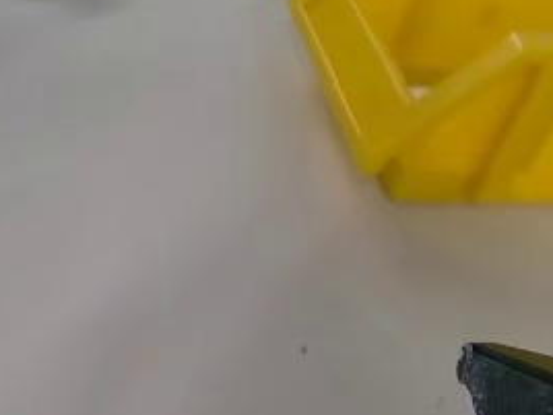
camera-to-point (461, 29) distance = 41.3 centimetres
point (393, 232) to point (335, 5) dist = 10.7 centimetres
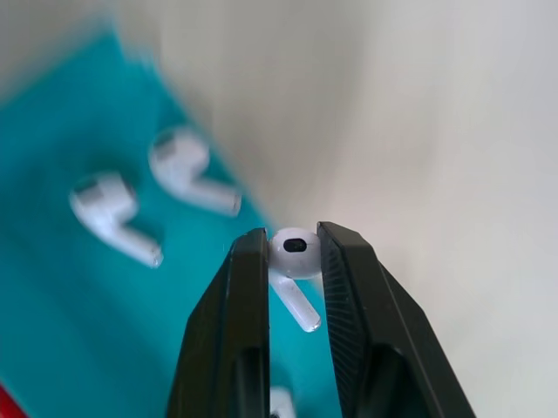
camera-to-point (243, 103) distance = 14.4 centimetres
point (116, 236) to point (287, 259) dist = 7.2 centimetres
